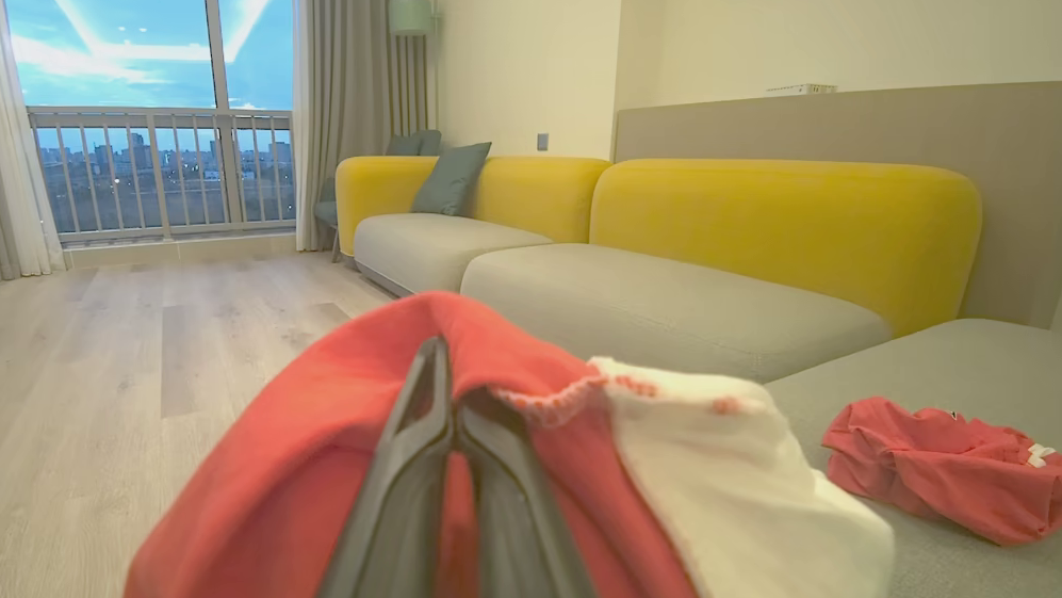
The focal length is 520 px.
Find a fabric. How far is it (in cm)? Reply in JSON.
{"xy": [854, 232], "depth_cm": 133.1}
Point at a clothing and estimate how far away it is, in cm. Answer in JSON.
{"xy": [959, 469], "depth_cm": 44.2}
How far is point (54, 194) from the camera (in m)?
3.248
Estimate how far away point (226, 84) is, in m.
3.674
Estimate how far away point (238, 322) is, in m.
2.251
